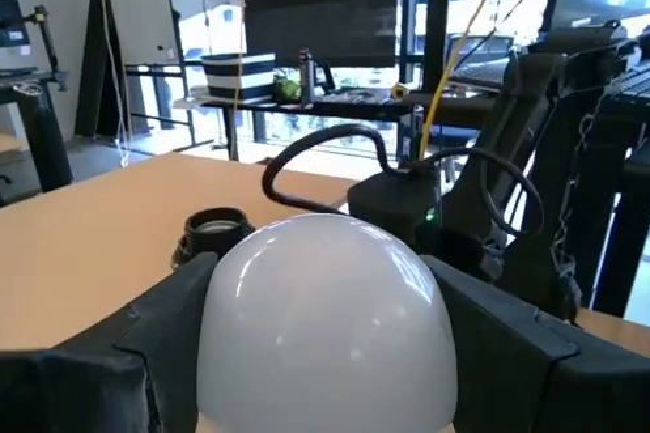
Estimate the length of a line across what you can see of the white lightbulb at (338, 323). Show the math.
Actual span ≈ 4.9 cm
Edge pixels: (203, 323), (449, 323)
Span in pixels = 449 − 203 = 246 px
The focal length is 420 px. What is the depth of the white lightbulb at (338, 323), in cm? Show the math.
Distance = focal length × actual span / span in pixels = 420 × 4.9 / 246 = 8.4 cm
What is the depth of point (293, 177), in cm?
111.2
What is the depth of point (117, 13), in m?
4.267
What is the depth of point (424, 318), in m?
0.082
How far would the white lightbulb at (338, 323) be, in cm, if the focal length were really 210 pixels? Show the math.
Distance = focal length × actual span / span in pixels = 210 × 4.9 / 246 = 4.2 cm
